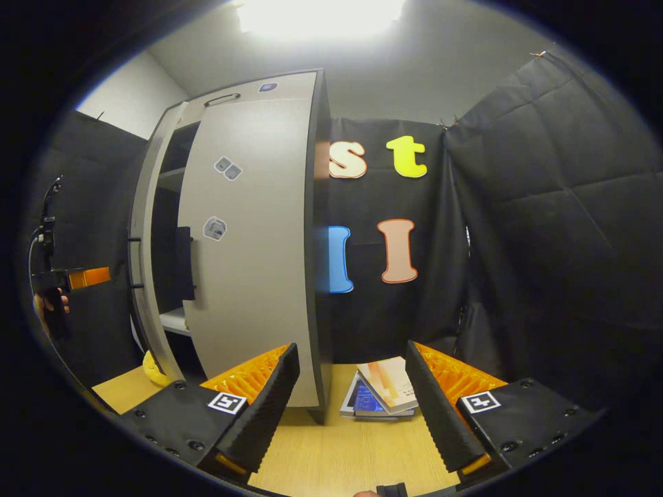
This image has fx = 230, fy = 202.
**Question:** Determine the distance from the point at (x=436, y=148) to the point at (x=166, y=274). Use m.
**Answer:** 1.297

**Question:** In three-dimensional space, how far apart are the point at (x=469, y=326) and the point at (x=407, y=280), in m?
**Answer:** 0.381

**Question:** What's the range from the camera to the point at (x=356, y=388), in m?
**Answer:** 0.565

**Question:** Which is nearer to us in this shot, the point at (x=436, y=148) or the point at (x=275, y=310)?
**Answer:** point at (x=275, y=310)

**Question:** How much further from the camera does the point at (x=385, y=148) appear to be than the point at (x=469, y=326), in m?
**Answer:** 0.166

